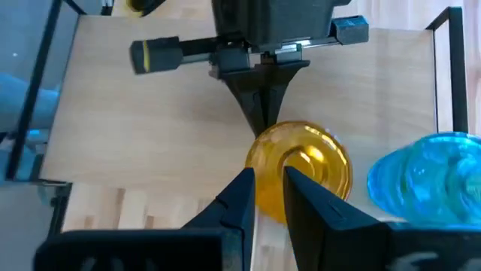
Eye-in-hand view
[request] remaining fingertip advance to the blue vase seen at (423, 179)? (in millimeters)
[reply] 42 mm
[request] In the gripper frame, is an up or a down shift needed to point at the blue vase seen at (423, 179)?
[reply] down
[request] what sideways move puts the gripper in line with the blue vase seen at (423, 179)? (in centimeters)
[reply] right 10.5 cm
